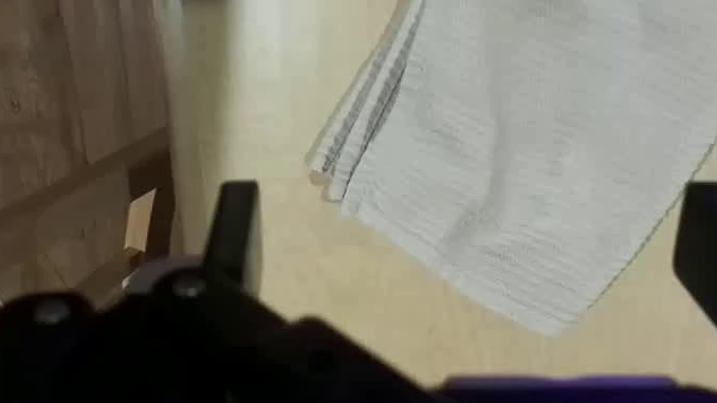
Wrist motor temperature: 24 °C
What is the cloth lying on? A pale, cream-coloured surface
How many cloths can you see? One
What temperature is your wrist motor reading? 24 °C
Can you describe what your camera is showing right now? A folded whitish cloth lies on a pale, cream-coloured surface, with dark gripper parts at the edges and brown wood-like panels on the left.
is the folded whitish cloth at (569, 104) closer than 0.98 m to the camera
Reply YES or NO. YES
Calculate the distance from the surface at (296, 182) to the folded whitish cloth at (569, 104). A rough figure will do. 0.18 m
